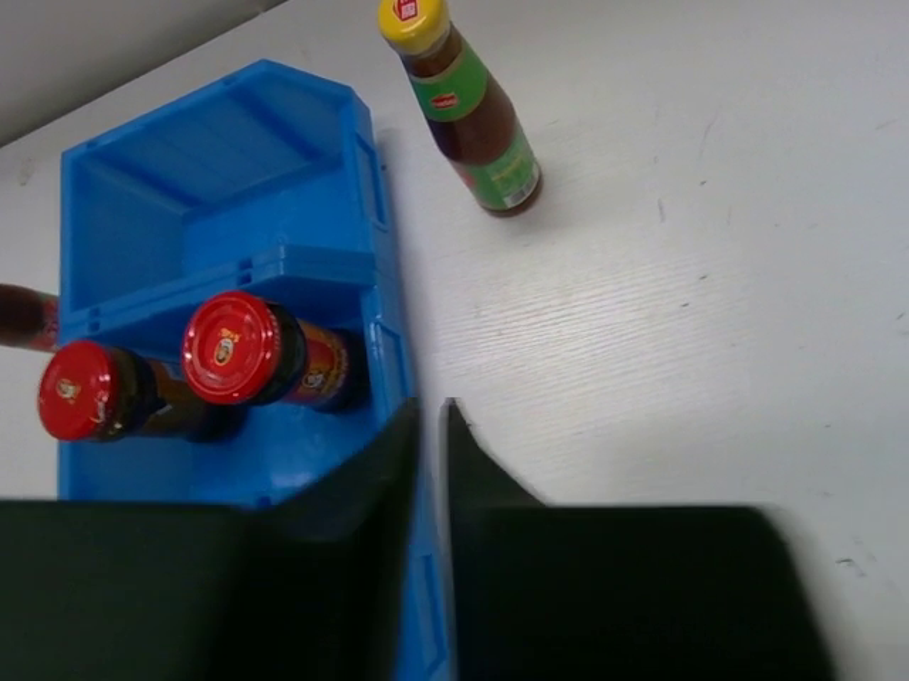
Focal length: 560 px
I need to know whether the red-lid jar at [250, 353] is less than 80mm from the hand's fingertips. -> no
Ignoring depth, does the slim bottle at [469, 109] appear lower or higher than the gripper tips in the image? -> higher
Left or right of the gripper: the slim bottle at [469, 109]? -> right
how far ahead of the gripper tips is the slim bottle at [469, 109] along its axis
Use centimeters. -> 21.1cm
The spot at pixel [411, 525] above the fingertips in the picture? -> no
